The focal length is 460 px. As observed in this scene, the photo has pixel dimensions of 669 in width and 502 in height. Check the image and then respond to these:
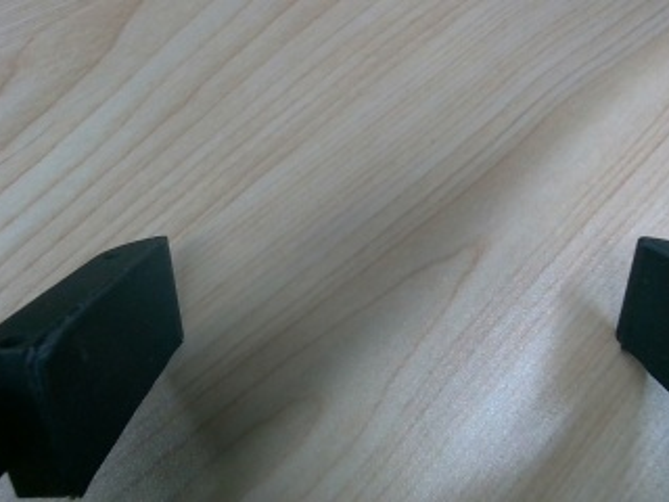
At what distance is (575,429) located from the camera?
10.1 centimetres

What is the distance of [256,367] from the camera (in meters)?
0.113

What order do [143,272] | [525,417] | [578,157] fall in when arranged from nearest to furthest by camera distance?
[143,272], [525,417], [578,157]

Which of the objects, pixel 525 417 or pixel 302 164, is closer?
pixel 525 417

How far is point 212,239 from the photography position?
12.9cm

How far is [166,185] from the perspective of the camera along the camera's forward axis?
0.137 metres

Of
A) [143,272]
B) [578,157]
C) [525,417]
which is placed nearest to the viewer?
[143,272]

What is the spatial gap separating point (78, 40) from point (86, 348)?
143mm

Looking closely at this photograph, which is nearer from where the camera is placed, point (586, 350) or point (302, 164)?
point (586, 350)

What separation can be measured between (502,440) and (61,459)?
0.086m

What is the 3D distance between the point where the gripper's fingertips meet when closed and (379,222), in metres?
0.019

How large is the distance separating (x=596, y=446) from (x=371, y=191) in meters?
0.085

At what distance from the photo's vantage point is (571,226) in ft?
0.400

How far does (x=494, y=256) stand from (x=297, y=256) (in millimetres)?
53

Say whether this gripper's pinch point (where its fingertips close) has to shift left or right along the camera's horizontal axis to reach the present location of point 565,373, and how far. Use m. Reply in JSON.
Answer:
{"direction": "right", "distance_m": 0.039}

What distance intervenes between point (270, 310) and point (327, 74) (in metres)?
0.082

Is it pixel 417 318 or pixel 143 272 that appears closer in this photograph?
pixel 143 272

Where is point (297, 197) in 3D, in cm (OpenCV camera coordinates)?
(-1.0, -1.5, 13.2)

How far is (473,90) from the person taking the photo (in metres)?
0.144

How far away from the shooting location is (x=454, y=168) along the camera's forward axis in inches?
5.21

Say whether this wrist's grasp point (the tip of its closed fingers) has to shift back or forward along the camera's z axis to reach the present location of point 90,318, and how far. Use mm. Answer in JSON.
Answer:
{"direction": "back", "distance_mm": 42}

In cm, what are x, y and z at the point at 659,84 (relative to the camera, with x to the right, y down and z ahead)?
(10.5, -5.4, 14.0)

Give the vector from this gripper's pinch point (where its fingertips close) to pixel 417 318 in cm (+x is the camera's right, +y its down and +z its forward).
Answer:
(0.4, 1.5, 0.4)

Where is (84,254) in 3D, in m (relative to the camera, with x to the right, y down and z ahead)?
(-0.069, 0.001, 0.130)

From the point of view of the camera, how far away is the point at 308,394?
109 millimetres

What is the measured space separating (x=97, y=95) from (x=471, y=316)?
0.453 feet

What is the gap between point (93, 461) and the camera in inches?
2.73
